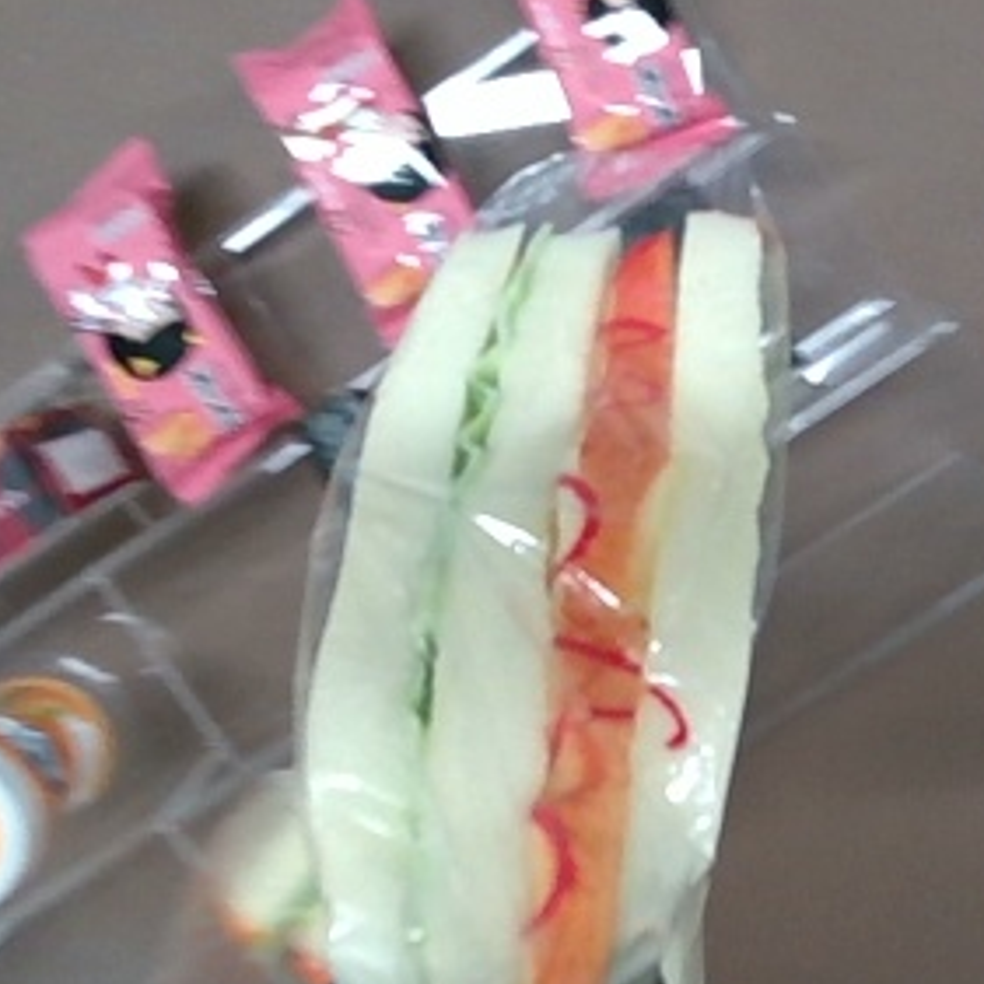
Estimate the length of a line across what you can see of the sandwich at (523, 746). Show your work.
Actual size ≈ 4.6 cm
Edge pixels: (307, 711), (729, 780)
Size in the image = √((729 - 307)² + (780 - 711)²) = 428 px
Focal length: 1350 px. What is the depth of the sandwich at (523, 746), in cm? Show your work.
Distance from the camera = focal length × actual size / size in the image = 1350 × 4.6 / 428 = 14.5 cm
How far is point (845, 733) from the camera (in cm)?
56.8
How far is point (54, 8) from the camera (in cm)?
54.2
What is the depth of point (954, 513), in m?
0.555
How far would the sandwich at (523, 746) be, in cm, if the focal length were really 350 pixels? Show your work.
Distance from the camera = focal length × actual size / size in the image = 350 × 4.6 / 428 = 3.8 cm
